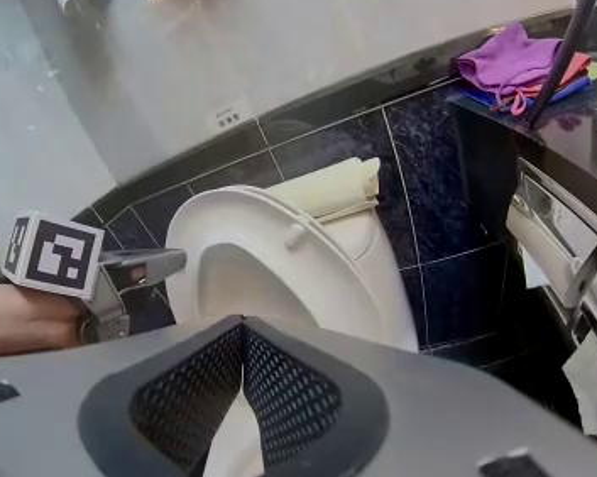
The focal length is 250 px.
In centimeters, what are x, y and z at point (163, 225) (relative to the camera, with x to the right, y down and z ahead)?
(-38.2, -2.6, 66.1)

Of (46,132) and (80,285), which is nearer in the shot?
(80,285)

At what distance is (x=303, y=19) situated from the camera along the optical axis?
0.333 meters

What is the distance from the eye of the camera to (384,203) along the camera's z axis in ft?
1.787

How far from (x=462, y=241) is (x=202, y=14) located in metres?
0.738

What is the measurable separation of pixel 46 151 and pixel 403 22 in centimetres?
79.4

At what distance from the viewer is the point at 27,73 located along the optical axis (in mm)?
317

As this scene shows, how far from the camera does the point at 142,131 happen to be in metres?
0.482

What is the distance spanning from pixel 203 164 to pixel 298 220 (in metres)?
0.309

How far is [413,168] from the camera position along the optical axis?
1.604ft

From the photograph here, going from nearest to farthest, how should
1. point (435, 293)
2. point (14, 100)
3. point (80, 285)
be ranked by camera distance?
point (80, 285), point (14, 100), point (435, 293)

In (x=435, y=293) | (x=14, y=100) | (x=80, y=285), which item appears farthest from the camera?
(x=435, y=293)

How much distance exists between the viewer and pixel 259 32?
0.349 metres

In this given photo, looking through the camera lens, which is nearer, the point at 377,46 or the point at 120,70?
the point at 377,46

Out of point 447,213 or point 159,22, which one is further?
point 447,213

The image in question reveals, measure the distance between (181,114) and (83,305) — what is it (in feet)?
1.416

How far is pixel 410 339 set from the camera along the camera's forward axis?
0.540 meters

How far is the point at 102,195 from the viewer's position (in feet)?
1.777

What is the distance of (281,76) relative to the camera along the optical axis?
15.69 inches

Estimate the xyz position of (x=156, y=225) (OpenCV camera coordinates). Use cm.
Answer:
(-40.7, -2.5, 66.5)

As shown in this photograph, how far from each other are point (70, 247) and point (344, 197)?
15.23 inches

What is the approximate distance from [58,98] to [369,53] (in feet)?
2.455

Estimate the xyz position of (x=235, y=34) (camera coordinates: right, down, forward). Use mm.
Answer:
(-98, -359, 352)
